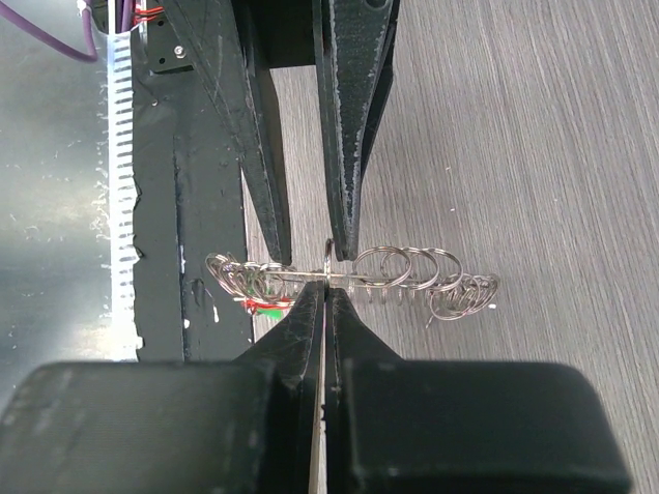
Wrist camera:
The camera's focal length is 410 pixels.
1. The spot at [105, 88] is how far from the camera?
Around 388 millimeters.
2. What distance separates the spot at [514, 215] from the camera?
Around 312 millimeters.
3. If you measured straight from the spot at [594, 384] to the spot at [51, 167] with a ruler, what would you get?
Around 497 millimeters.
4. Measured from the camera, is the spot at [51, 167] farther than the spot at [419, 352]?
Yes.
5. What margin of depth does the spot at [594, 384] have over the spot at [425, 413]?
Around 254 millimeters.
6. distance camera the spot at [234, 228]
Around 347 millimeters.
